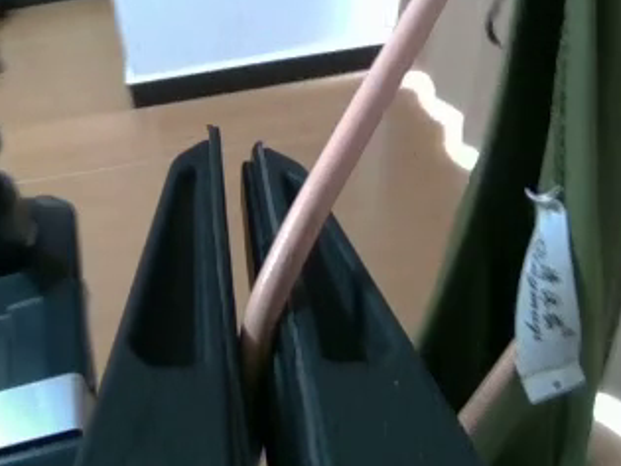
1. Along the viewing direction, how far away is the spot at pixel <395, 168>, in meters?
1.608 meters
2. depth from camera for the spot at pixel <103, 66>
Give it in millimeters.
2035 millimeters
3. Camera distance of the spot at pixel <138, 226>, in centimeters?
157.2 centimeters
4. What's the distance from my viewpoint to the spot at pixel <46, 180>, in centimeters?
169.3 centimeters
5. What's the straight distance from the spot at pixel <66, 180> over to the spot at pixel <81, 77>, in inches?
19.1 inches
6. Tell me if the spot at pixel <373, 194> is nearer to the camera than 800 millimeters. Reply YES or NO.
NO
